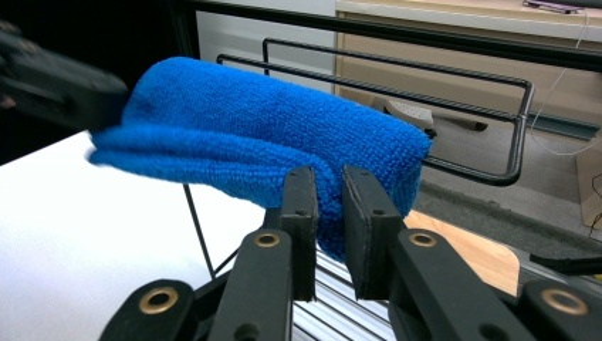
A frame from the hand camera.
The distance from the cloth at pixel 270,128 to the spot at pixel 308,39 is 1476 millimeters.
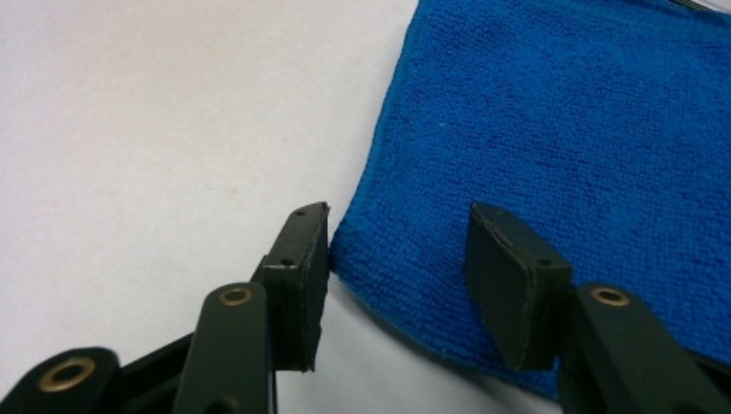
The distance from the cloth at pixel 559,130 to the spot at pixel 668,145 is 31 millimeters.
